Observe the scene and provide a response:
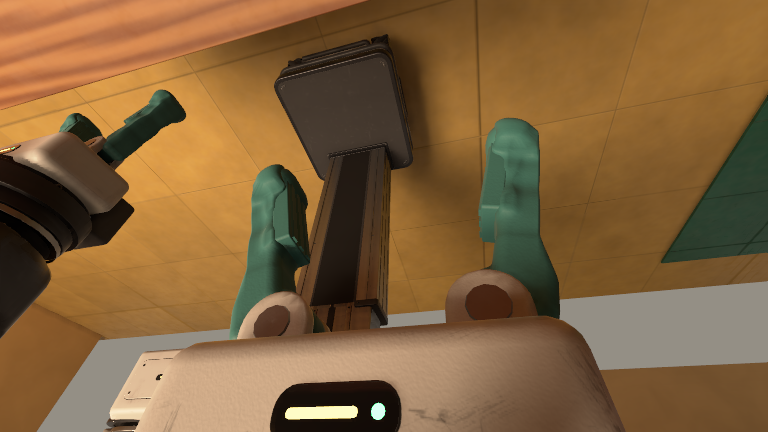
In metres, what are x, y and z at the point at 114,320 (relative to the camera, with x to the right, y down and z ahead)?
(-2.552, 0.990, 2.910)

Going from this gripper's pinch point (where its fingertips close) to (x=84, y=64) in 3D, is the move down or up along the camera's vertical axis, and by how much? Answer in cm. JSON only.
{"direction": "up", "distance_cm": 20.6}

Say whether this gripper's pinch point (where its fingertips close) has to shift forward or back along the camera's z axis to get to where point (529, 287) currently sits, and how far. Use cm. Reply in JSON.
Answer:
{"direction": "back", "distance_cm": 5.5}

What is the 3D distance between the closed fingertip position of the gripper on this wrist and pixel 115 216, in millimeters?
217

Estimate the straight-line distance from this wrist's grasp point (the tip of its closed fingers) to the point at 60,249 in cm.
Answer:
20.6

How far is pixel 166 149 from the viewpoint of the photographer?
1.502m

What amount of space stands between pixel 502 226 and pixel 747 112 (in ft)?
6.409

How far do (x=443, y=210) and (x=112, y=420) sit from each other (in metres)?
1.527

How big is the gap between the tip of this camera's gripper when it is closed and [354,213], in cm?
81.4

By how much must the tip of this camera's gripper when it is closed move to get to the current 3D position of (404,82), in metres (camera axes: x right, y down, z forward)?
(0.081, -0.516, 1.113)

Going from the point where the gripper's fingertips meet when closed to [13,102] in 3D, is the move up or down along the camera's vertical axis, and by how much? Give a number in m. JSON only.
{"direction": "up", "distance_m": 0.167}

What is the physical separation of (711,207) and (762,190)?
0.658 ft

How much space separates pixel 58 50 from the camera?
1.465 feet

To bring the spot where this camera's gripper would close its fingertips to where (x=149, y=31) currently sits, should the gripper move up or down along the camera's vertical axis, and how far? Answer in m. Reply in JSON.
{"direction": "up", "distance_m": 0.235}

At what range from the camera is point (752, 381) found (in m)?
3.055

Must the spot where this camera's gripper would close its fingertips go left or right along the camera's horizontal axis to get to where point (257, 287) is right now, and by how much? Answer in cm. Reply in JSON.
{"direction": "left", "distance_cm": 3.7}

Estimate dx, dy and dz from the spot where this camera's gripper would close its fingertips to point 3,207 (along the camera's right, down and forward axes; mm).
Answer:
(-193, 16, 33)

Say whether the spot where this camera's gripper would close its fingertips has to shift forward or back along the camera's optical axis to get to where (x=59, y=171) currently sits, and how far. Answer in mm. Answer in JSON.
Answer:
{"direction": "forward", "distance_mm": 53}

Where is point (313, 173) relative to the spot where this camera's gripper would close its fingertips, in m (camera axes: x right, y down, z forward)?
(-0.364, -0.198, 1.457)

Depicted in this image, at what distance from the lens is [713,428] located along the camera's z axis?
289.6 centimetres
